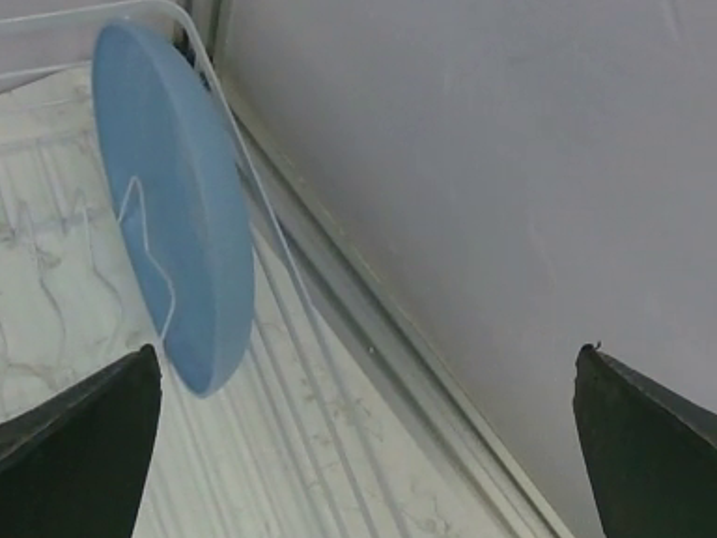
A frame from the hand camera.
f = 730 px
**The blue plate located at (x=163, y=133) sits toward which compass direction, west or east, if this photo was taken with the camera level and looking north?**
West.

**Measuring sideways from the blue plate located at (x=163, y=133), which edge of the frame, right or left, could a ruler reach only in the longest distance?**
Right.

